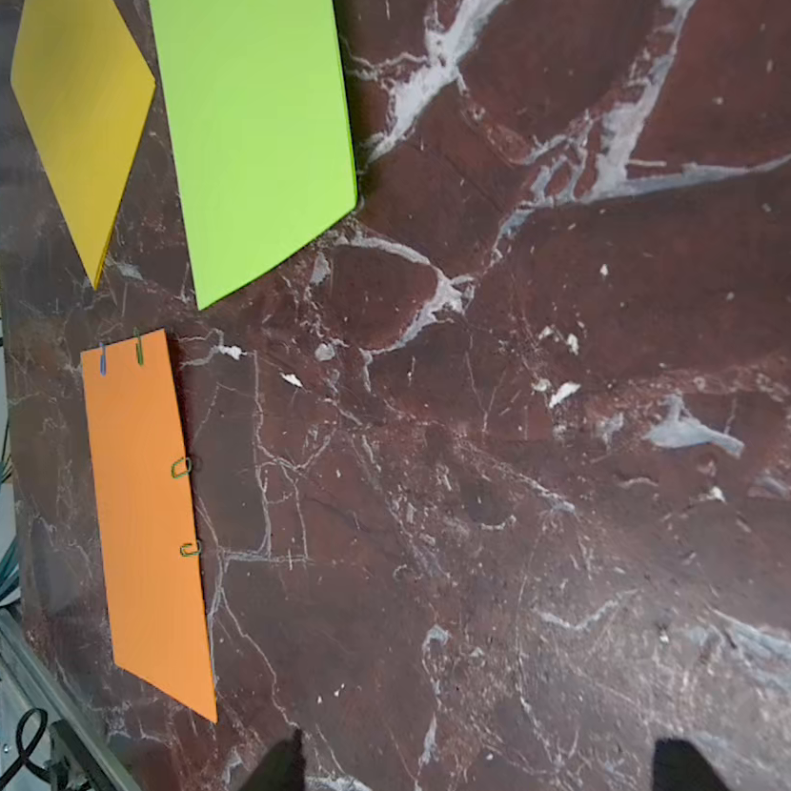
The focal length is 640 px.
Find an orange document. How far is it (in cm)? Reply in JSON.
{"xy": [144, 529], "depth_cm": 40.6}
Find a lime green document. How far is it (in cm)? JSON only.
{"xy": [246, 32], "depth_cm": 28.3}
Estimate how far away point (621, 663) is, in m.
0.188
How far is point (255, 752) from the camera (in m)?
0.341
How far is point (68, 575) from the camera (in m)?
0.523
